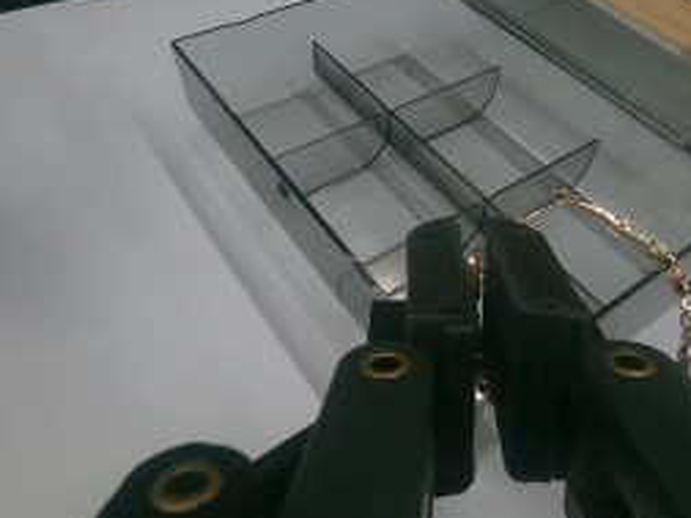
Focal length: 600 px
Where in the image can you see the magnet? I can't tell, because I don't see any magnet.
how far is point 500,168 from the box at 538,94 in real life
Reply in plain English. It comes to 1.4in.
